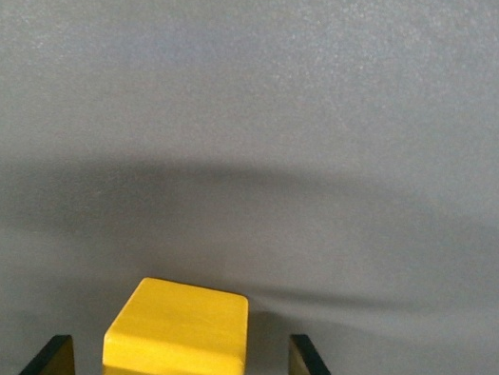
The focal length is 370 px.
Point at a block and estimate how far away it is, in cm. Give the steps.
Pixel: (174, 364)
Edge pixels: (101, 359), (244, 368)
Span in pixels = √((244 − 101)² + (368 − 359)²) = 143 px
Actual span ≈ 4.8 cm
Distance from the camera = focal length × actual span / span in pixels = 370 × 4.8 / 143 = 12.4 cm
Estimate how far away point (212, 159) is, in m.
0.15
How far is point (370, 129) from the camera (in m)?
0.14
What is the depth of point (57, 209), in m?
0.17
